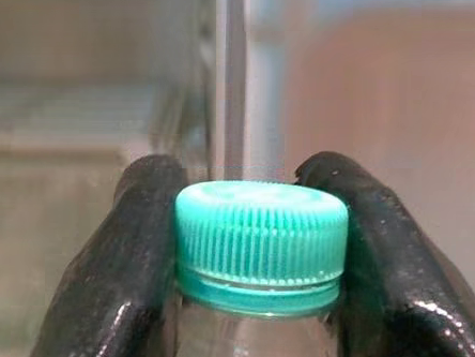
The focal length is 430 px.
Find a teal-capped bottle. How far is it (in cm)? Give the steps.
Position in the image: (259, 248)
Edge pixels: (183, 294), (338, 294)
Size in pixels = 338 − 183 = 155 px
True size ≈ 2.5 cm
Distance from the camera = focal length × true size / size in pixels = 430 × 2.5 / 155 = 6.9 cm
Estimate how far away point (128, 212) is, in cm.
7.0
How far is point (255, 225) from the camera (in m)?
0.07
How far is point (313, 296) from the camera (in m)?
0.07
